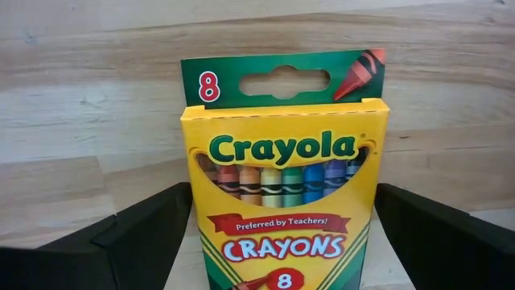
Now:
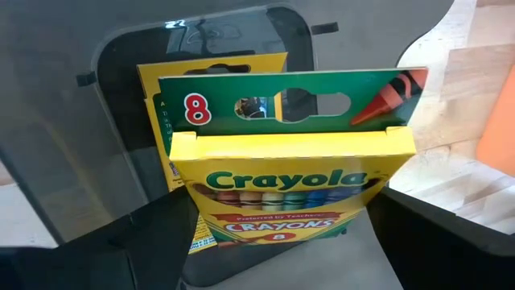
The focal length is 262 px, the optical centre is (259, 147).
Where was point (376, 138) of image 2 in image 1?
moved
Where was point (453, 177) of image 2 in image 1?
out of view
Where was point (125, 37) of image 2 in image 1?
out of view
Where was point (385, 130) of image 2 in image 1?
moved
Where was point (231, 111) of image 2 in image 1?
moved
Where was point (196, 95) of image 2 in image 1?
moved
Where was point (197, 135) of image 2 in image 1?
moved
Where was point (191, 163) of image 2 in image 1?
moved
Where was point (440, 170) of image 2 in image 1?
out of view
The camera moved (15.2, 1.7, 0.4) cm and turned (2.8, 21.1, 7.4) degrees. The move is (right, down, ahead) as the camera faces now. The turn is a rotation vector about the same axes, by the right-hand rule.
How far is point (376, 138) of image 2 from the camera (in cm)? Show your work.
Same point in image 1: it moved, so can't triangulate
Depth by eye ≈ 7.5 cm
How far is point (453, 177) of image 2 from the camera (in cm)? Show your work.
Same point in image 1: out of view, so can't triangulate
Depth by eye ≈ 29.5 cm
